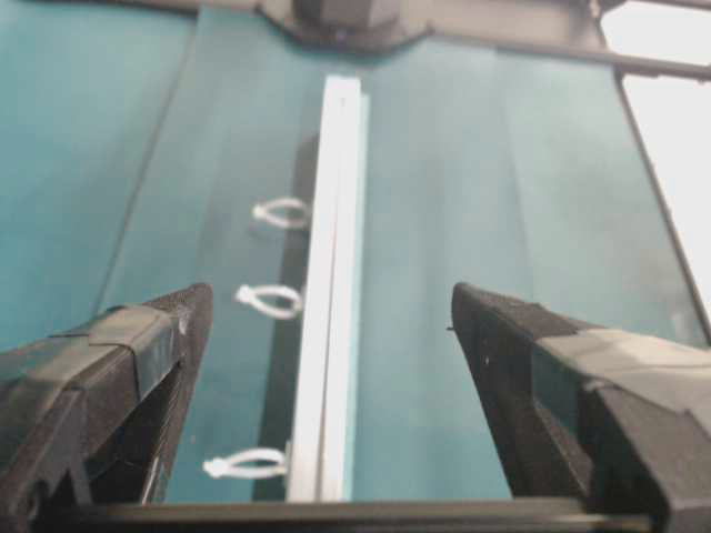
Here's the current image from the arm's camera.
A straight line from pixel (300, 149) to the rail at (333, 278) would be sixteen centimetres long.
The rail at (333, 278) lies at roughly fifty-three centimetres from the camera.
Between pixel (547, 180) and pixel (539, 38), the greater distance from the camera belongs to pixel (539, 38).
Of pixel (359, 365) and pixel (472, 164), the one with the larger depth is pixel (472, 164).
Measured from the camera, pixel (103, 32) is seventy-three centimetres away.
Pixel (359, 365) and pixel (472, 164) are twenty-five centimetres apart.
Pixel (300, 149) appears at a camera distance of sixty-four centimetres.
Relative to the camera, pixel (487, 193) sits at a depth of sixty-three centimetres.
